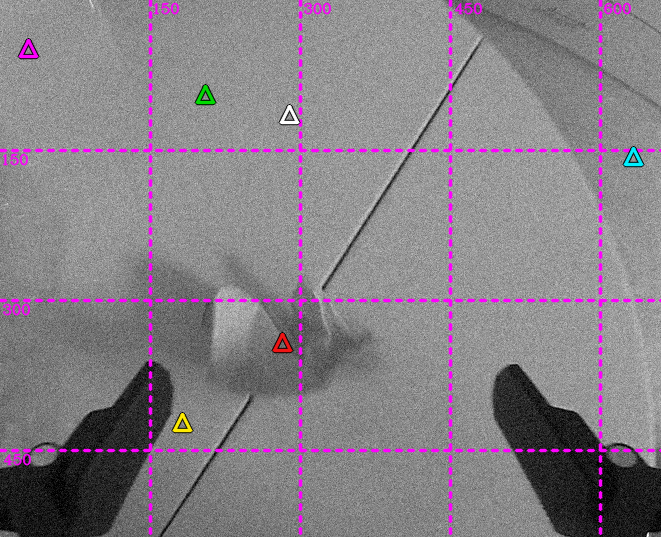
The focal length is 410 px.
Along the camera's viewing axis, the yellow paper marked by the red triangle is 12.3 cm out.
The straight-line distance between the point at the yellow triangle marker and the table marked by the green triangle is 15.3 cm.
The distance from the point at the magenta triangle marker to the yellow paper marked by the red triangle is 30.7 cm.
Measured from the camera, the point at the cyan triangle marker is 112.5 cm away.
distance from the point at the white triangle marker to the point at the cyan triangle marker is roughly 146.9 cm
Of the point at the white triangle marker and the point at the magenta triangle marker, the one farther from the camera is the point at the magenta triangle marker.
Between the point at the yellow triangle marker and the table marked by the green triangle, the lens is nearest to the point at the yellow triangle marker.
